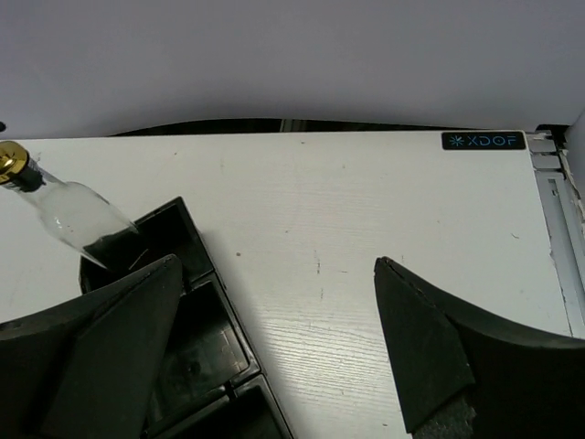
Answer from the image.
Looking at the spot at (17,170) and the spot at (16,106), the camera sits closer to the spot at (17,170).
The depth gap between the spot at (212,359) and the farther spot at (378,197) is 3 inches.
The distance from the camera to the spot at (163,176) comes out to 23 inches.
